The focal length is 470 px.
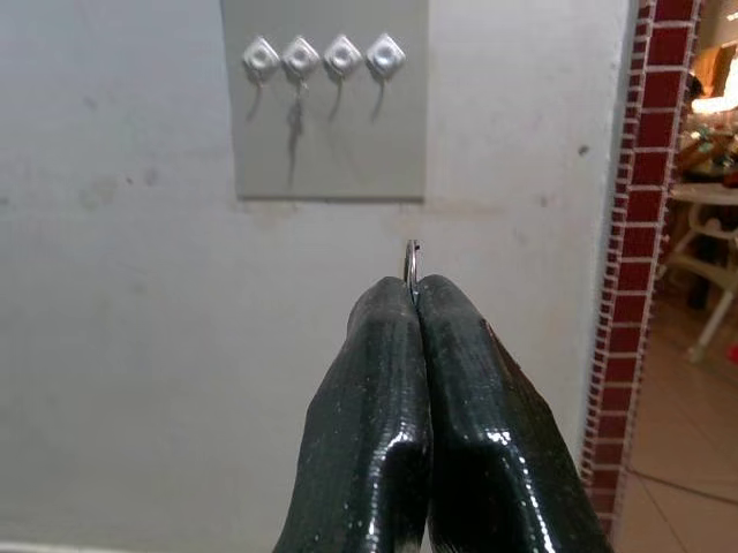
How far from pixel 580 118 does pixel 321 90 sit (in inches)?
14.99

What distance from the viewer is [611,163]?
69.2cm

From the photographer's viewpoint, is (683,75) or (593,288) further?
(593,288)

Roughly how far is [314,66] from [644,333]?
0.642 metres

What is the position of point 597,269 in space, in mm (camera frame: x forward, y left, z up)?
(730, -354, 5)

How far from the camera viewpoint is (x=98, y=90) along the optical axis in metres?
0.736

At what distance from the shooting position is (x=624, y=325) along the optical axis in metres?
0.725

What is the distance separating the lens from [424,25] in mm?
654

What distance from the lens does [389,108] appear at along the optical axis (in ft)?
2.243

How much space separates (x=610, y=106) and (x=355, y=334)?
741 millimetres

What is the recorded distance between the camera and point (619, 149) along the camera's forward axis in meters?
0.674

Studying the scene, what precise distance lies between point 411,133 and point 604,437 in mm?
587

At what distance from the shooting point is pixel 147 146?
29.55 inches

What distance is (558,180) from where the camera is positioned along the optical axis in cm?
70.5

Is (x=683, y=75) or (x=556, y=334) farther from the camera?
(x=556, y=334)

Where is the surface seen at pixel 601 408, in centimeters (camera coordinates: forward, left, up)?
(76.3, -37.6, -22.3)

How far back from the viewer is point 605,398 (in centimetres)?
75.8

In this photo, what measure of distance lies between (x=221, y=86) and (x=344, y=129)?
7.71 inches

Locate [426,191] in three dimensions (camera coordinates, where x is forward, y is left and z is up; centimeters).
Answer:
(71.7, -8.4, 12.3)

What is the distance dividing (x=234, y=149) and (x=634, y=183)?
0.597m
